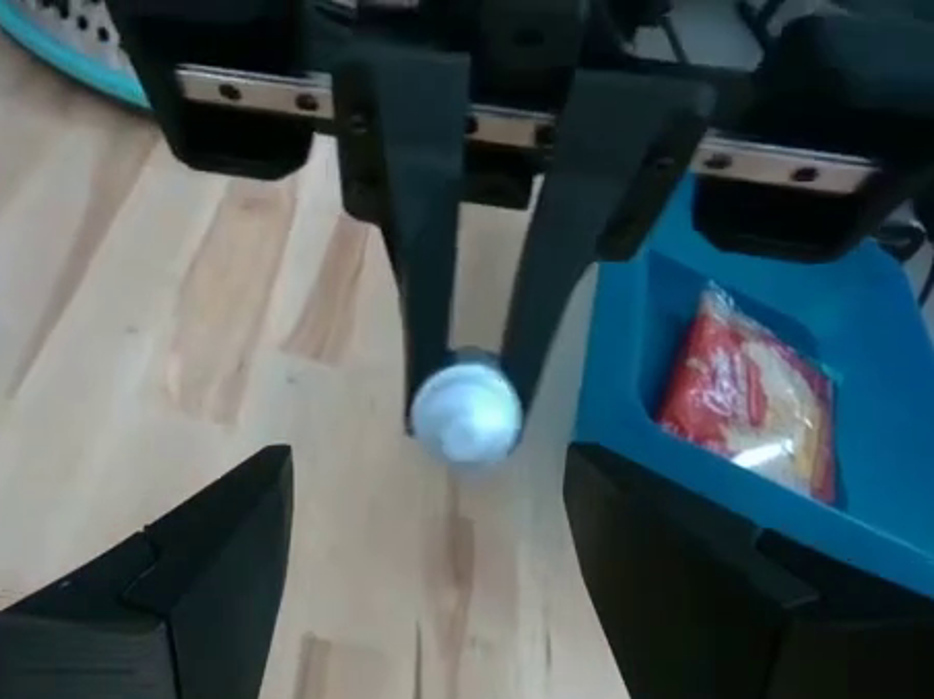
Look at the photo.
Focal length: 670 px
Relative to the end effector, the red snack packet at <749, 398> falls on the right.
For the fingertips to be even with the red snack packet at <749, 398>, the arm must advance 25 centimetres.
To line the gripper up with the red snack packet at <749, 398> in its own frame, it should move 19 centimetres to the right and 9 centimetres down.
